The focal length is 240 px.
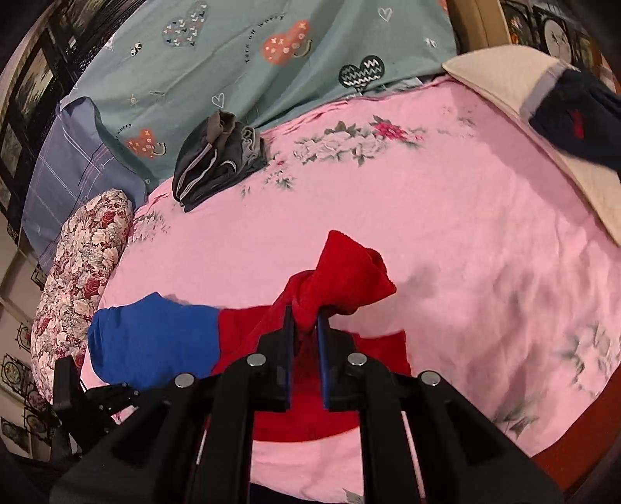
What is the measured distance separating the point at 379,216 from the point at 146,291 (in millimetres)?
502

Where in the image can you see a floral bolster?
[78,264]

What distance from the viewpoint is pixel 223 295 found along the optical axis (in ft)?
1.09

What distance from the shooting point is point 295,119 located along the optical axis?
60.3cm

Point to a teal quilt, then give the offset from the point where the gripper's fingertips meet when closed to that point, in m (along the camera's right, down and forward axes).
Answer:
[252,58], offset (-0.153, -0.578, 0.360)

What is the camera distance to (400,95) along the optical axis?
505 millimetres

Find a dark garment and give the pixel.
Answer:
(578,116)

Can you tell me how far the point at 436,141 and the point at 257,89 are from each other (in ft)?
1.62

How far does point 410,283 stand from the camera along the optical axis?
229 mm

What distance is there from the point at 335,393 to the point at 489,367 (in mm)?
167

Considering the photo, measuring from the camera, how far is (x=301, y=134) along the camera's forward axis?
21.71 inches

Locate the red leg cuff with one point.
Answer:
(349, 271)

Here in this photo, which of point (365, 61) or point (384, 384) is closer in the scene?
point (384, 384)

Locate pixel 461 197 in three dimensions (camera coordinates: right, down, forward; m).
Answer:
(0.214, -0.076, 0.275)

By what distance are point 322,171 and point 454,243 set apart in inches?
10.76

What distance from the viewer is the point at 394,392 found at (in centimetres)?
5.9

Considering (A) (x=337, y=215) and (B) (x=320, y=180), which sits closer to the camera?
(A) (x=337, y=215)

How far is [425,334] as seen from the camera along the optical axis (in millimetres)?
187

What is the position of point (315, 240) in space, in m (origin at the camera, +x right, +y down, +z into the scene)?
(0.011, -0.015, 0.326)

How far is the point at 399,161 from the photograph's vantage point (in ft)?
1.21

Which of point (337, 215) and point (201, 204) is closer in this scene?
point (337, 215)

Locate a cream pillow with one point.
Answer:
(504,74)
